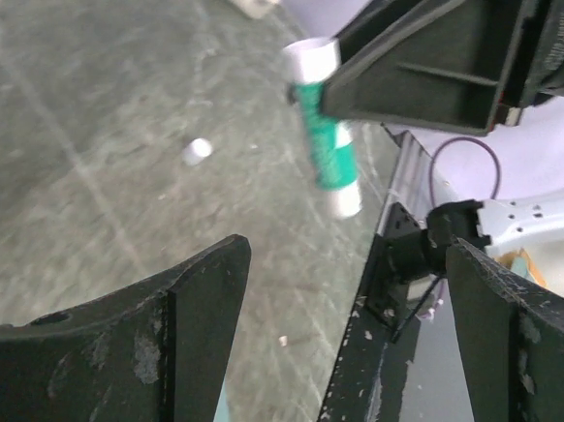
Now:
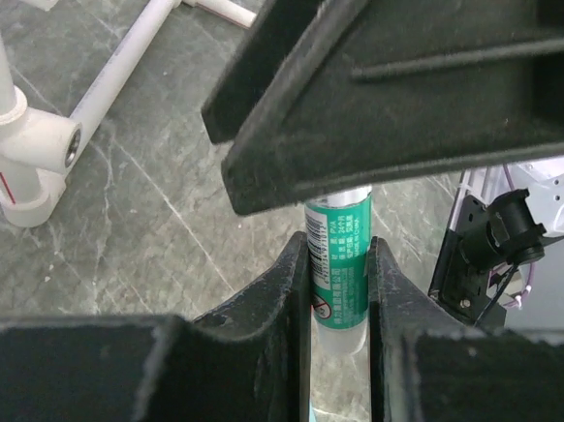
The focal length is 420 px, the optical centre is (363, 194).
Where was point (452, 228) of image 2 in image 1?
[380, 233]
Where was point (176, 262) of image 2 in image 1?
[74, 232]
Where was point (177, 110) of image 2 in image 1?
[95, 35]
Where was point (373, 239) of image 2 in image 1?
moved
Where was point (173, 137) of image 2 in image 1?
[86, 69]
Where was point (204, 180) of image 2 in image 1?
[123, 131]
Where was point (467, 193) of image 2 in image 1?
[395, 199]
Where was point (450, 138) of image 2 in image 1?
moved
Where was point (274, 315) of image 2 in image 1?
on the gripper
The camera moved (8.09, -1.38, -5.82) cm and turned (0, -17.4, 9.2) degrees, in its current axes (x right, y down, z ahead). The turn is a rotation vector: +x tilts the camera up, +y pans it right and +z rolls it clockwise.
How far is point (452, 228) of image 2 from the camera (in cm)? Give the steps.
Match in image 1: (380, 233)
Lens distortion: small
Without the rotation = (380, 233) rotated by (0, 17.4, -9.2) degrees = (520, 221)
Disparity in x = 520 - 452 = 68 px
Pixels from centre = 520 - 363 = 157 px
Depth = (focal length * move right - pixels from centre * move ahead) / disparity = (420 * 8.09 - 157 * (-5.82)) / 68 = (3397.8 - (-913.74)) / 68 = 4311.54 / 68 = 63.4 cm
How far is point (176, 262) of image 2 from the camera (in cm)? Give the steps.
Match in image 1: (74, 232)
Lens distortion: small
Without the rotation = (74, 232) rotated by (0, 17.4, -9.2) degrees = (241, 257)
Disparity in x = 241 - 176 = 65 px
Pixels from centre = 241 - 363 = -122 px
Depth = (focal length * move right - pixels from centre * move ahead) / disparity = (420 * 8.09 - (-122) * (-5.82)) / 65 = (3397.8 - 710.04) / 65 = 2687.76 / 65 = 41.4 cm
